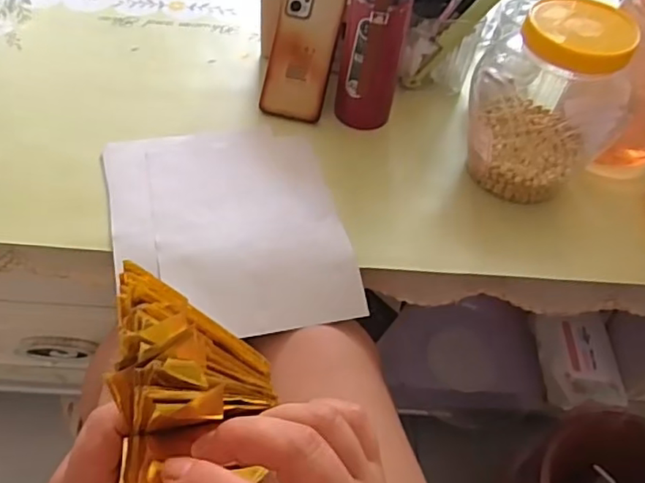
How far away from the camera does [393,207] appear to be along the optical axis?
0.650 meters

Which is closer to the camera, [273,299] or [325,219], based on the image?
[273,299]

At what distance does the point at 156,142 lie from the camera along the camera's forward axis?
655 mm

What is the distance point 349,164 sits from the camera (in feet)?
2.222

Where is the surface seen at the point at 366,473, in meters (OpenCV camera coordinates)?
(0.019, 0.099, 0.252)

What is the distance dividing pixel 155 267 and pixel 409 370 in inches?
19.78

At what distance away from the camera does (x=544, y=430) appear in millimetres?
841

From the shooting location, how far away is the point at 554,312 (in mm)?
619

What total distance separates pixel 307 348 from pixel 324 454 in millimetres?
303

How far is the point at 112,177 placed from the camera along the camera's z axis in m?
0.616

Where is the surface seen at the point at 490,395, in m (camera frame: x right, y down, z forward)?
(0.250, 0.231, 0.892)

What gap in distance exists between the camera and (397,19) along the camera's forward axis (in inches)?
23.42

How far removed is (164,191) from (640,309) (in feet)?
1.686

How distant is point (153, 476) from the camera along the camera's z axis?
22.5 cm

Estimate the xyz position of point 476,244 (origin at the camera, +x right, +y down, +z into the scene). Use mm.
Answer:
(161, 3, 622)

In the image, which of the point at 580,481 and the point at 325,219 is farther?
the point at 580,481

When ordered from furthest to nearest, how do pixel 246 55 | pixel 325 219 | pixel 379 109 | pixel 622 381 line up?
1. pixel 622 381
2. pixel 246 55
3. pixel 379 109
4. pixel 325 219

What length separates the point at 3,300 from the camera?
0.747 metres

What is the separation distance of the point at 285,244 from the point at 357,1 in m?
0.260

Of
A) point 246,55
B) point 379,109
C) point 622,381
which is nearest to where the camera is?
point 379,109

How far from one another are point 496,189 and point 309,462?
47.6 centimetres

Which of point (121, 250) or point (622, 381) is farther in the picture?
point (622, 381)

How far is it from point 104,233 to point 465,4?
1.624 ft
